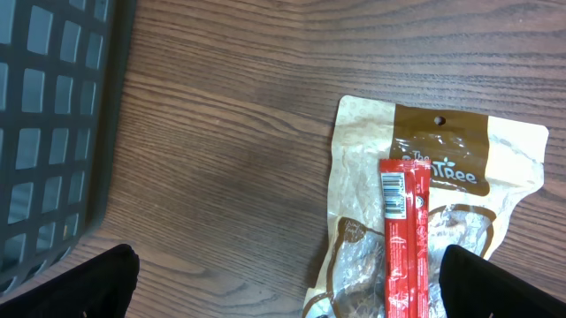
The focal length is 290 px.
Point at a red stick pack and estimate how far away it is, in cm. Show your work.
Location: (405, 173)
Edges: (386, 238), (426, 238)
Apparent size = 426 - 386 = 40 px
Real size ≈ 2.8 cm
Distance from the camera = focal length · real size / apparent size = 290 · 2.8 / 40 = 20.3 cm
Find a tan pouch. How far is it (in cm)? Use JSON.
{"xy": [484, 149], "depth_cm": 21.1}
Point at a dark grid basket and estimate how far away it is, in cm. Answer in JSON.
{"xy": [64, 35], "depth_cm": 18.6}
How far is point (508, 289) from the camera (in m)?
0.061
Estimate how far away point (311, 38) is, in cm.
24.0
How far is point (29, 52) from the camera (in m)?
0.167
